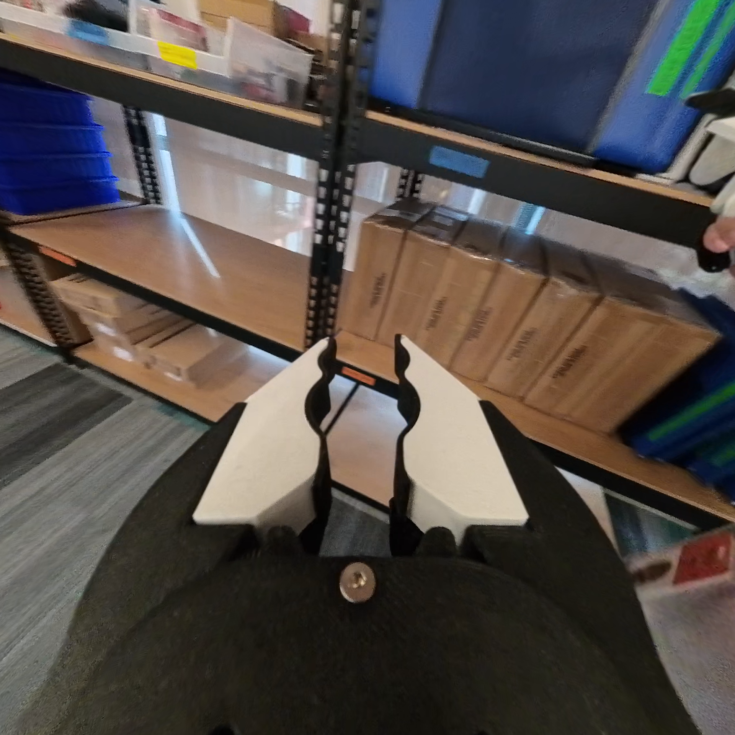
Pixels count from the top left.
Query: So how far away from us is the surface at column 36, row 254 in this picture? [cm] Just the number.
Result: 108
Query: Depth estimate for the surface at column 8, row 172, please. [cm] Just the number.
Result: 106
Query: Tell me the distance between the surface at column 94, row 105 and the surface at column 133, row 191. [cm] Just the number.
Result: 33
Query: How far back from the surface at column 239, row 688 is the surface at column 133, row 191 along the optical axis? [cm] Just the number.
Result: 150
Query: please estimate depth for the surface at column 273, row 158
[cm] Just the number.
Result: 122
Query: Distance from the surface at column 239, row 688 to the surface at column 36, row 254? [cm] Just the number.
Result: 160
